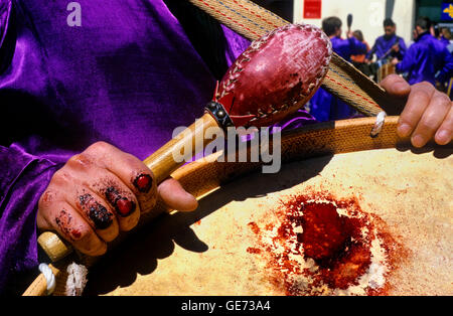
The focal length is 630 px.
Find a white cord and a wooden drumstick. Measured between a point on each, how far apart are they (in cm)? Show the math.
White cord: at (76, 279), depth ≈ 52.4 cm
Wooden drumstick: at (247, 97), depth ≈ 57.2 cm
Offset across the image ≈ 21.3 cm
Depth offset = 57.2 − 52.4 = 4.8 cm
Total distance = √(offset across the image² + depth offset²) = √(21.3² + 4.8²) = 21.8 cm
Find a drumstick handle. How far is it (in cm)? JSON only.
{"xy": [157, 167], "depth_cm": 54.6}
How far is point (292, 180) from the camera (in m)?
0.65
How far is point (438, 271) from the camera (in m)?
0.55
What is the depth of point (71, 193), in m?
0.51
